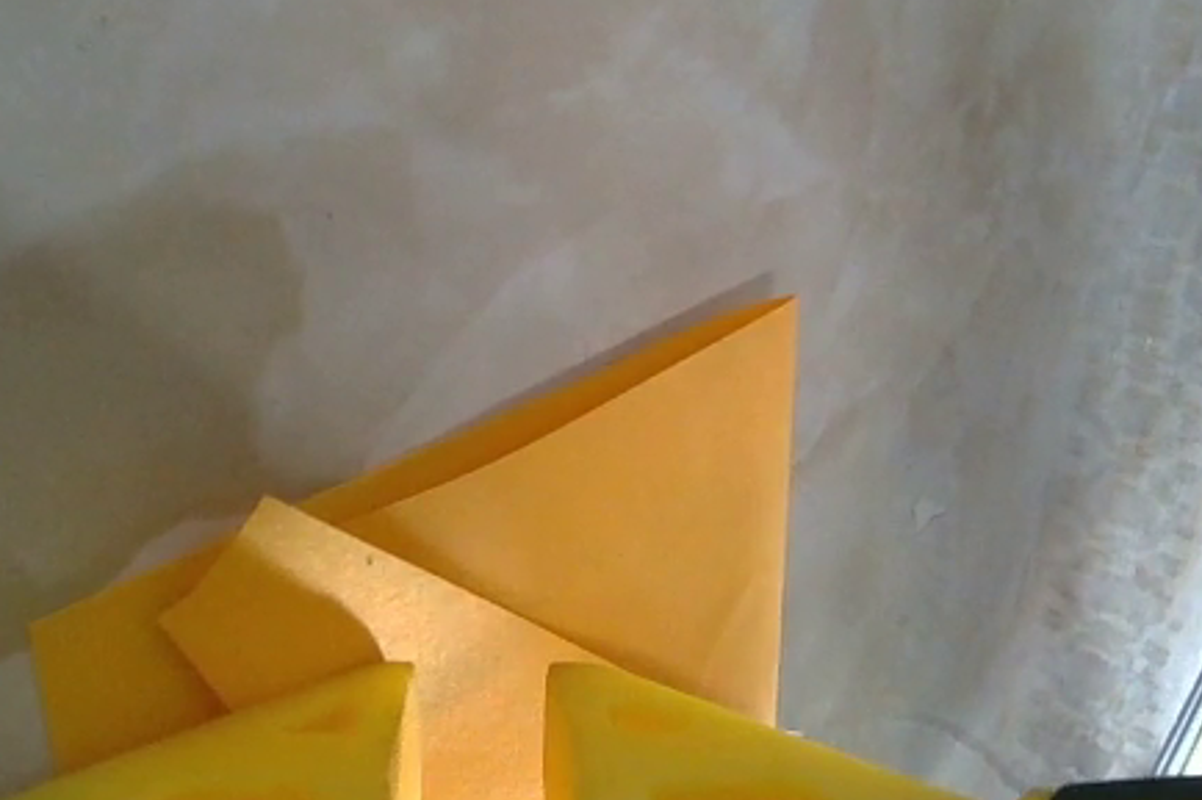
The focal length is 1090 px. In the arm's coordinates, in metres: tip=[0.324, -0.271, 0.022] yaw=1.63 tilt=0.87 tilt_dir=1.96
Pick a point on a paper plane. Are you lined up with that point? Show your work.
Paper plane: at (560, 516)
Going straight down, the gripper lands at: (433, 692)
Offset right in the picture: about 0.019 m
Offset up in the picture: about 0.011 m
Picture right, in the arm's axes = (cos(yaw), sin(yaw)) = (cos(1.63), sin(1.63)) = (-0.059, 0.998)
Picture up, in the arm's axes = (-sin(yaw), cos(yaw)) = (-0.998, -0.059)
Move = offset right * picture right + offset up * picture up = 0.019 * (-0.059, 0.998) + 0.011 * (-0.998, -0.059) = (-0.012, 0.018) m
New position = tip + move = (0.324, -0.271) + (-0.012, 0.018) = (0.312, -0.253) m
Distance to move = sqrt((-0.012)^2 + 0.018^2) = 0.022 m
Lined up (within 0.02 m)? 0.022 >= 0.02, so no
